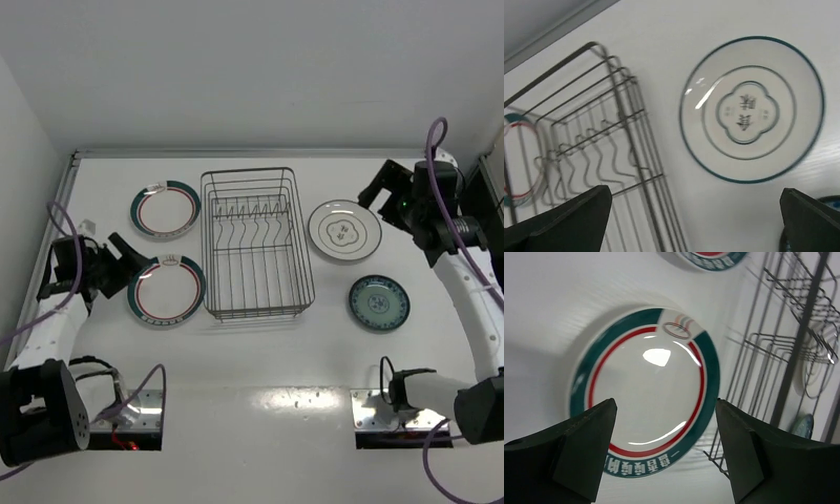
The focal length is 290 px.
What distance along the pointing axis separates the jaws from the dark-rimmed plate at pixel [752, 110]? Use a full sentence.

Moving straight along its axis, the tool tip reaches the level of the dark-rimmed plate at pixel [752, 110] after 22.6cm.

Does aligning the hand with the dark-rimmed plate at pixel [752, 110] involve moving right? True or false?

true

